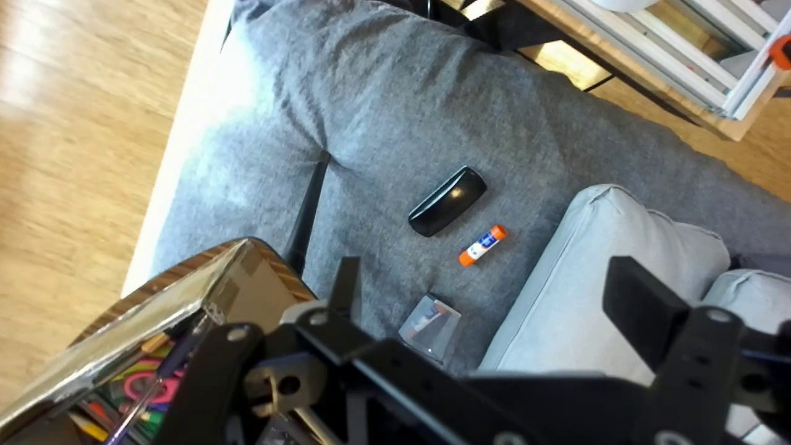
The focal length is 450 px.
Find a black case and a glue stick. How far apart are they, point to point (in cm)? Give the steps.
Black case: at (448, 201), depth: about 81.7 cm
Glue stick: at (482, 245), depth: about 85.0 cm
Gap across the image: about 10.6 cm
Depth gap = 85.0 - 81.7 = 3.3 cm
Total distance = sqrt(gap across the image^2 + depth gap^2) = sqrt(10.6^2 + 3.3^2) = 11.1 cm
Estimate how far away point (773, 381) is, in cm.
11.1
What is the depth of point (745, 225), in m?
0.980
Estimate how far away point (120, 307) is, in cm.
36.6
